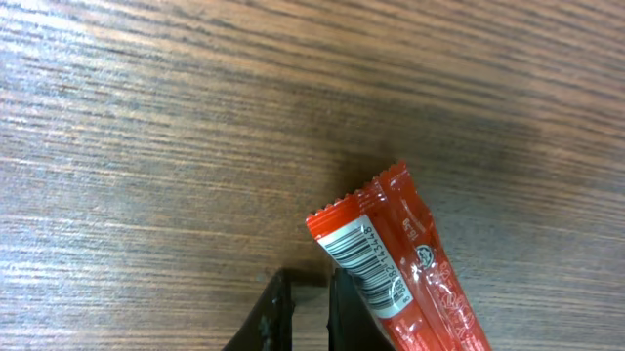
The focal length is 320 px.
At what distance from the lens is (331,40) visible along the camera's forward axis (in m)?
0.08

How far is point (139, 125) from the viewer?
8.0 cm

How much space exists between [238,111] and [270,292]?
0.154ft

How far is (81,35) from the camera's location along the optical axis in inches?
2.87

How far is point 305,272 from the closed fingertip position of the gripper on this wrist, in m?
0.006

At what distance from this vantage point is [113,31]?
74 millimetres

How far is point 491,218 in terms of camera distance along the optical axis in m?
0.11

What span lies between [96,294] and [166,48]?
7.1 centimetres

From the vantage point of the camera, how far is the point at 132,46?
0.07 meters

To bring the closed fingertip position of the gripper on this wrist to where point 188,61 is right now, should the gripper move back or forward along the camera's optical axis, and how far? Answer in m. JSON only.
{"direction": "back", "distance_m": 0.017}

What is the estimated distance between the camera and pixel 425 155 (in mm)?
97

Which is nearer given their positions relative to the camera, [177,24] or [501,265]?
[177,24]

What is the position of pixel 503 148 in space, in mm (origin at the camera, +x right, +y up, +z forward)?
(61, 9, 101)

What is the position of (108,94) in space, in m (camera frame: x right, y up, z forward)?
(-0.050, 0.020, 0.077)

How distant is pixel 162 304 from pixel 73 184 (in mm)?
42

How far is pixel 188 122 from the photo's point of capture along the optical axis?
0.08m

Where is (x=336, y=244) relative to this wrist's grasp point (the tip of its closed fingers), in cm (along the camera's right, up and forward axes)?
(0.7, 1.5, -0.6)

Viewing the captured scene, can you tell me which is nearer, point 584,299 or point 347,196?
point 347,196

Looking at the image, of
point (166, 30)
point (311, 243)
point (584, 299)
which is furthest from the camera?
point (584, 299)

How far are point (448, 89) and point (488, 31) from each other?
1.9 centimetres

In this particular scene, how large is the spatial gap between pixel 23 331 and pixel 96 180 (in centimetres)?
5.0

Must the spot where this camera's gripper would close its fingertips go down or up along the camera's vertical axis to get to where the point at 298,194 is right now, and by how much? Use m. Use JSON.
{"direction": "up", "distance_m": 0.028}

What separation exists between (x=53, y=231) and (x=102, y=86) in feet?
0.14

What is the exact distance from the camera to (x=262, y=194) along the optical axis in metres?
0.09

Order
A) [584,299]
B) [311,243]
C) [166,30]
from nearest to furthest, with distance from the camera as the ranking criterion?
1. [166,30]
2. [311,243]
3. [584,299]

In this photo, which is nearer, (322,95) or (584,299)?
(322,95)

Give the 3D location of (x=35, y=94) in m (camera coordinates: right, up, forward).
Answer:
(-0.066, 0.020, 0.074)
